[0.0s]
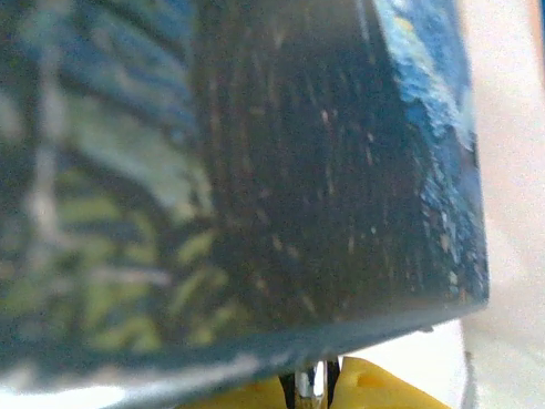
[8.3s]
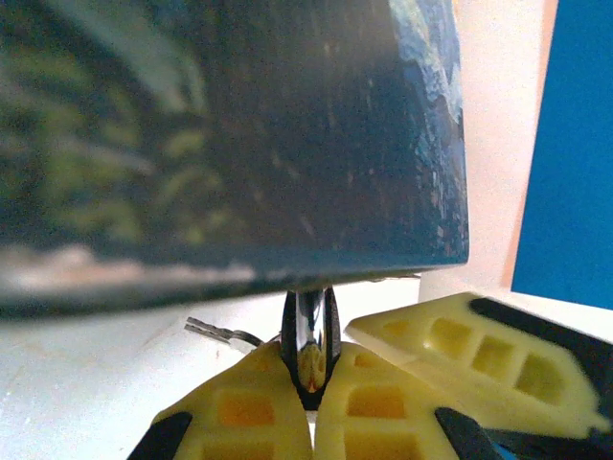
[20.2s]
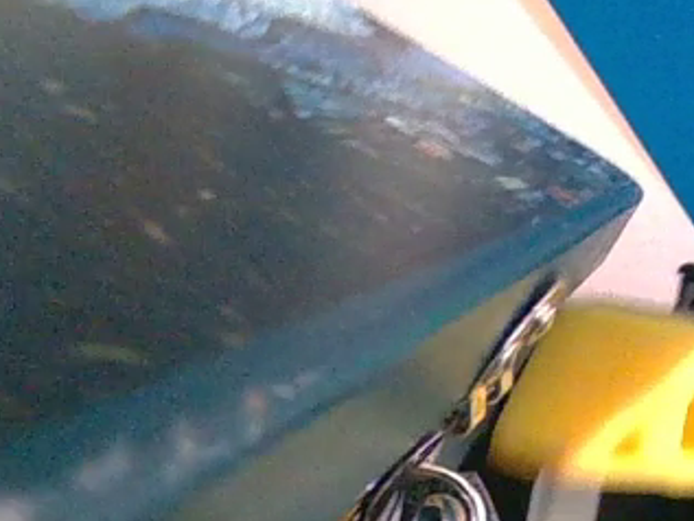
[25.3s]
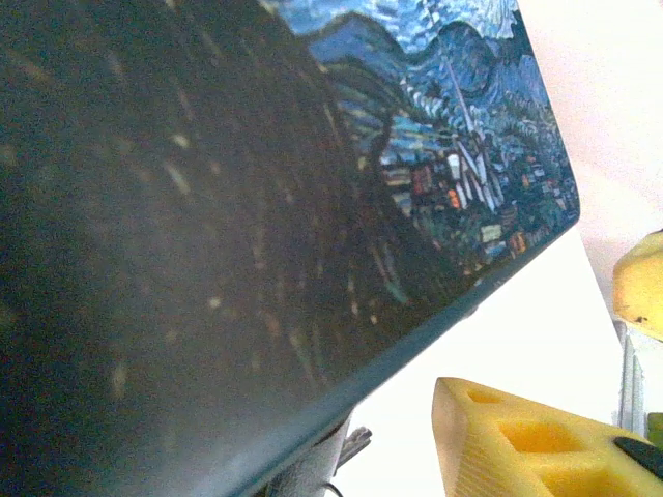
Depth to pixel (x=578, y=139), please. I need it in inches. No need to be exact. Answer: 19 inches.
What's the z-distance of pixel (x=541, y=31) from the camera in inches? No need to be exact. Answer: 18 inches.
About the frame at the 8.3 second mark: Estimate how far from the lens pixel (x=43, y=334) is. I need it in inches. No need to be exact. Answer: 4 inches.
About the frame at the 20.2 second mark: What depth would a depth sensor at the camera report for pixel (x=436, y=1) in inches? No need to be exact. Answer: 24 inches.
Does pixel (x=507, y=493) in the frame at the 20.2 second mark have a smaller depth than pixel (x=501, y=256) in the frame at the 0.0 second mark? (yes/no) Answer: Yes.
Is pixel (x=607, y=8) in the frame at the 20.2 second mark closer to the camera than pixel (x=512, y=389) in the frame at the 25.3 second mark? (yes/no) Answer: No.
